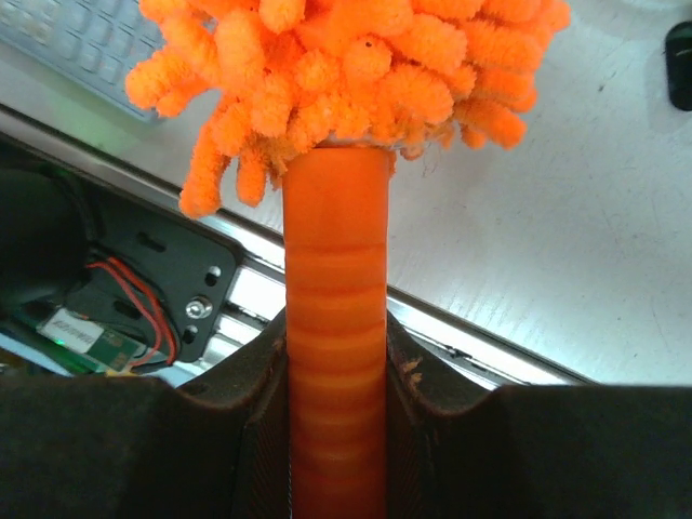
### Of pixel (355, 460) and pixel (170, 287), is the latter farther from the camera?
yes

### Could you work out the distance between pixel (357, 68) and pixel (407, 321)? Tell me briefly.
~16 centimeters

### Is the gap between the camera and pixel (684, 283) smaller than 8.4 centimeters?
no

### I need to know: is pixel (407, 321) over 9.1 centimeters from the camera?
yes

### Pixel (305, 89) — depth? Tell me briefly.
About 8 centimeters from the camera.

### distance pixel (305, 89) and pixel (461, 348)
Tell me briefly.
That's roughly 18 centimeters.

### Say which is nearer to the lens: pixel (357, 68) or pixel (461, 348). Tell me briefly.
Closer: pixel (357, 68)

